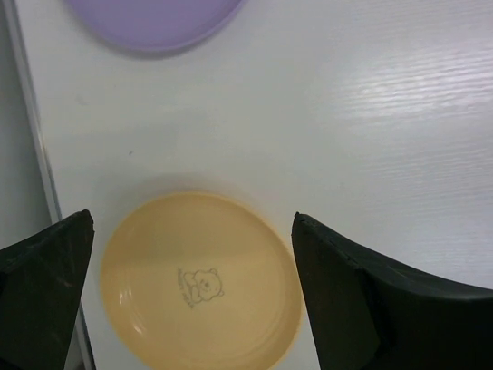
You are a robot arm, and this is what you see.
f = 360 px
Q1. From what you can see on screen, is the lavender plate at x=153, y=5 up or down from the yellow plate at x=203, y=297?
A1. Up.

Q2. Does the lavender plate at x=153, y=5 need to be pushed right or left to be horizontally centred in the photo?
A2. Right.

Q3. Can you confirm whether the yellow plate at x=203, y=297 is wider than 28cm? Write 1 for yes and 0 for no.
A3. 0

